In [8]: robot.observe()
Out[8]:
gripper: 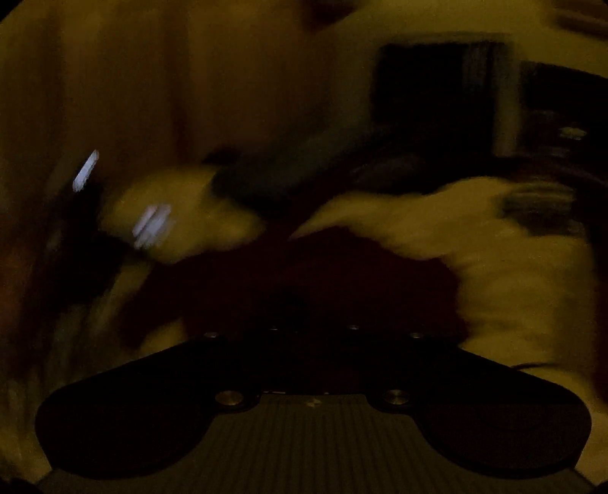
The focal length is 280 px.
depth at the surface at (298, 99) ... 2.14 m
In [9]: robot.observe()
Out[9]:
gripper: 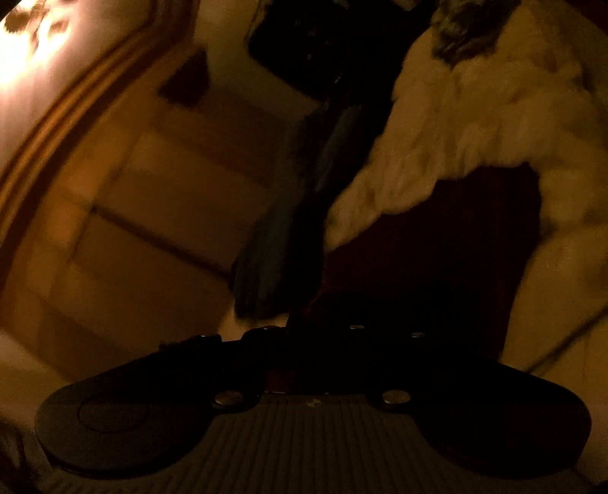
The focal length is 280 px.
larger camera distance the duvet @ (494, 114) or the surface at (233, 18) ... The surface at (233, 18)
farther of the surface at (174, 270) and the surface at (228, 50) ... The surface at (228, 50)
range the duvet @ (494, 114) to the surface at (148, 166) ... 2.17 m
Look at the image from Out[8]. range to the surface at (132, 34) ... 1.08 m
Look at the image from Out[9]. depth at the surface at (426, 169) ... 0.52 m
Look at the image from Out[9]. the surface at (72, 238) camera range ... 1.48 m
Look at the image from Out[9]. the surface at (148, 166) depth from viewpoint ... 1.84 m
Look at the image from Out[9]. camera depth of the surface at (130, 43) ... 1.69 m
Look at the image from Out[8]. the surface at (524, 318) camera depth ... 0.37 m
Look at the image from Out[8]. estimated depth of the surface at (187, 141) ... 1.61 m
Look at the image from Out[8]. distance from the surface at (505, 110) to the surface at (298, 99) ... 1.66 m
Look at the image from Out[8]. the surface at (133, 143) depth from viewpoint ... 1.37 m
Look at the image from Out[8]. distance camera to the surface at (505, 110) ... 1.58 m
